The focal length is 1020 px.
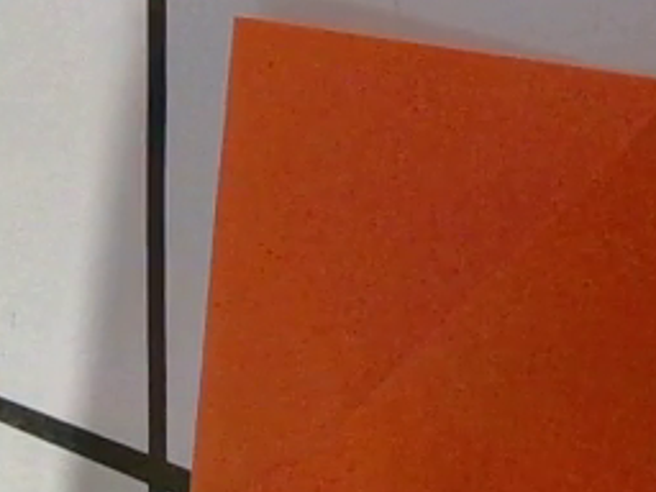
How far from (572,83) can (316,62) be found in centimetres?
3.0

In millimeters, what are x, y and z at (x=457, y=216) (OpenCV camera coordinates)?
(12, -3, 92)

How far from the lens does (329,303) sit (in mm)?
104

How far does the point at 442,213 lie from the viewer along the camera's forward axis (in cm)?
9.3

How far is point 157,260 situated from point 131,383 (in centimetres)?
1.8

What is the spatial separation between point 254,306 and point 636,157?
1.95 inches

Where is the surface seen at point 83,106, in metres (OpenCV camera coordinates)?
(-0.033, -0.019, 0.139)

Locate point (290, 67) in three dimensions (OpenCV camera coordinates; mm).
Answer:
(-4, -19, 106)

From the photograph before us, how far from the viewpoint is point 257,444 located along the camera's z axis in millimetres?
113

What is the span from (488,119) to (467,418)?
0.087 feet

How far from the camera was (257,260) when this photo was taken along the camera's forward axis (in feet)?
0.364

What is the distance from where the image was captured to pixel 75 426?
146 millimetres

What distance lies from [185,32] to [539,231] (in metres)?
0.056

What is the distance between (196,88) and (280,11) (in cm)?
1.7

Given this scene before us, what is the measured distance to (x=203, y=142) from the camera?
12.0 centimetres

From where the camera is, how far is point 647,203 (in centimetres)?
7.6

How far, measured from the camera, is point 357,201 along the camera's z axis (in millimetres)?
100

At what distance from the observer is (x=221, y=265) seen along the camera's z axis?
0.378ft
